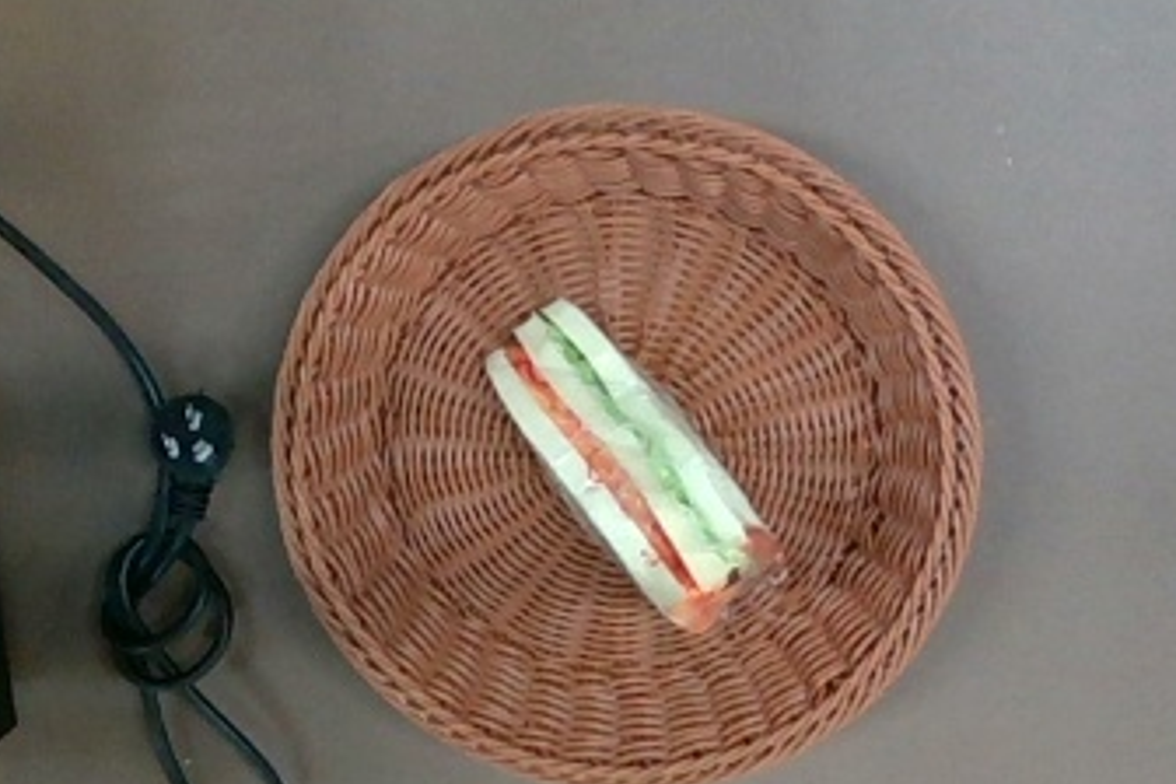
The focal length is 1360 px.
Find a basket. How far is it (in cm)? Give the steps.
Position in the image: (404, 621)
Edges: (274, 449), (981, 449)
Apparent size = 981 − 274 = 707 px
Real size ≈ 29.0 cm
Distance from the camera = focal length × real size ÷ apparent size = 1360 × 29.0 ÷ 707 = 55.8 cm
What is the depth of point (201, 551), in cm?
63.0
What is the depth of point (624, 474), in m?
0.51
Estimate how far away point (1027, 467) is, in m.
0.61
